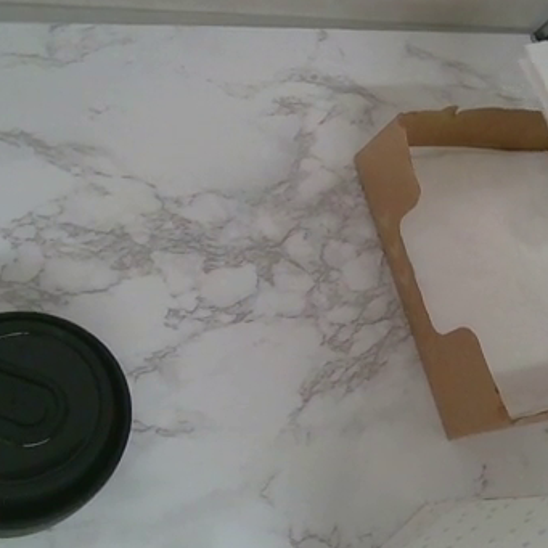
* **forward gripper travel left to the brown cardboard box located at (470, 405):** 229 millimeters
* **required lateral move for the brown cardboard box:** Right
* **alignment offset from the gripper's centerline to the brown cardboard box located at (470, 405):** Right by 98 millimeters, down by 174 millimeters
